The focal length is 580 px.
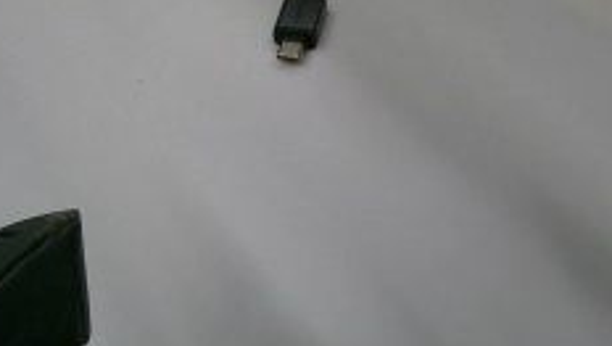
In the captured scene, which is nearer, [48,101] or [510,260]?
[510,260]

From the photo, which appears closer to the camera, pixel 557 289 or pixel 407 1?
pixel 557 289

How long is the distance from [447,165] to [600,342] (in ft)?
0.199

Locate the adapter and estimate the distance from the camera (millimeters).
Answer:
(299, 19), 190 millimeters

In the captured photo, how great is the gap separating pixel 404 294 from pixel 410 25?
0.313ft

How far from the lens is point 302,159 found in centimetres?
17.2

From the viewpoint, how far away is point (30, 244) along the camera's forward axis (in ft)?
0.243

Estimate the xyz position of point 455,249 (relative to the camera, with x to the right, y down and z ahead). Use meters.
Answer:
(0.040, 0.021, 0.154)

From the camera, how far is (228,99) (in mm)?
186

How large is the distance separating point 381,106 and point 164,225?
7.5cm

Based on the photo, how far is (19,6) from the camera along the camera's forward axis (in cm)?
21.8

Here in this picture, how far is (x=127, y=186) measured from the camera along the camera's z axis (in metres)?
0.172

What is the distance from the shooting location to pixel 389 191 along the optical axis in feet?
0.539

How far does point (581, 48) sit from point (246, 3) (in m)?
0.115

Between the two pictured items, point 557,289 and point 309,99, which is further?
point 309,99

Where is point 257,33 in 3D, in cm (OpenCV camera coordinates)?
(-1.7, -4.8, 20.0)

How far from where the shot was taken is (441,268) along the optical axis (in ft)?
0.497

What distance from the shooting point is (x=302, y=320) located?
0.147 metres
